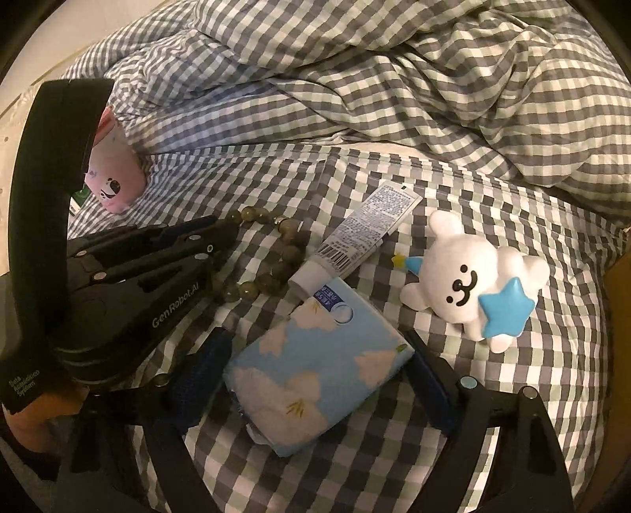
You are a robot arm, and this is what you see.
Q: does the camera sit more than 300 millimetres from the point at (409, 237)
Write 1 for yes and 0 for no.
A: 0
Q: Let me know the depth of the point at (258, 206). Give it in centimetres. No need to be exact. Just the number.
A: 18
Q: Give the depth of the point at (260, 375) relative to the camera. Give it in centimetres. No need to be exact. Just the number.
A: 9
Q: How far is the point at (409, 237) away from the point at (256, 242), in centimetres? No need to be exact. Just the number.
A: 10
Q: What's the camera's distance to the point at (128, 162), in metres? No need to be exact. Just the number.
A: 0.23
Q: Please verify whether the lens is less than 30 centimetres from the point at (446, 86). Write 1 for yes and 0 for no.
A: 1
